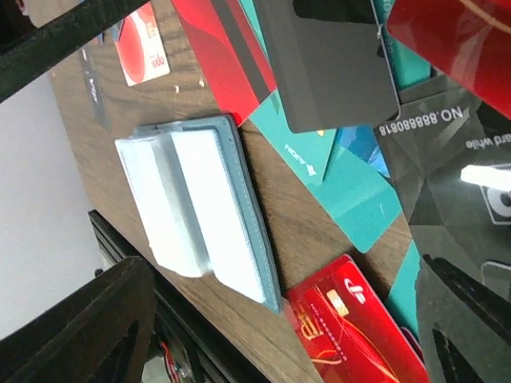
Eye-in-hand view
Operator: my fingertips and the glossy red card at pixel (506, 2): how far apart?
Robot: 7.6 centimeters
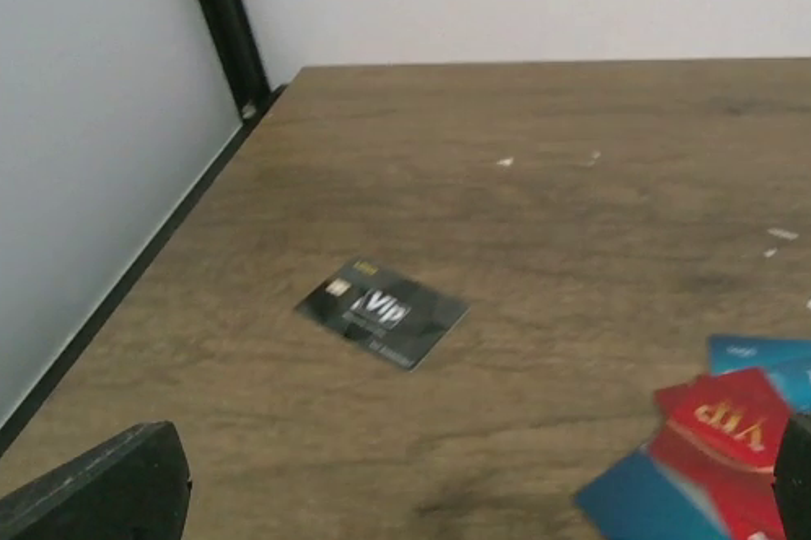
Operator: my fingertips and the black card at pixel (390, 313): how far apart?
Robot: 25.8 centimeters
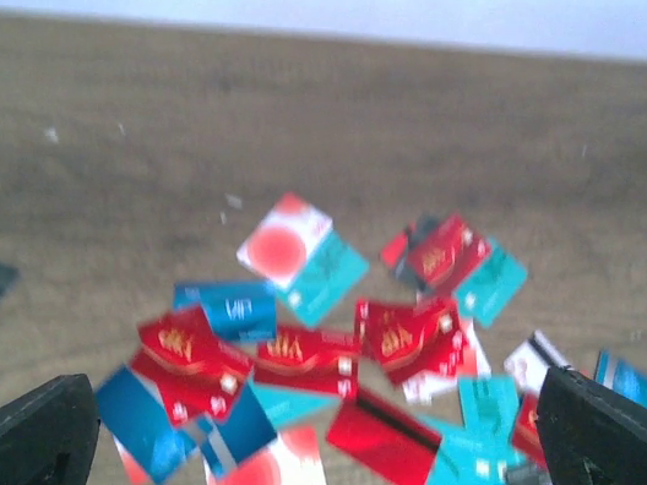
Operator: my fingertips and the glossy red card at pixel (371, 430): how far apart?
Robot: 31.9 centimeters
